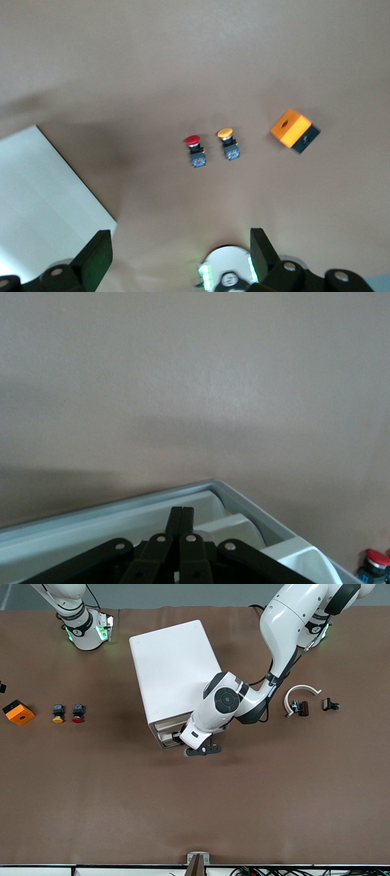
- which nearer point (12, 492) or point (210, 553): point (210, 553)
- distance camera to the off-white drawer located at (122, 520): 9.0 in
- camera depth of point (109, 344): 8.5 in
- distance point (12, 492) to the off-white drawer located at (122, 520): 3.9 in
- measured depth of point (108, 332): 8.4 in
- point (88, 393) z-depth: 8.6 in
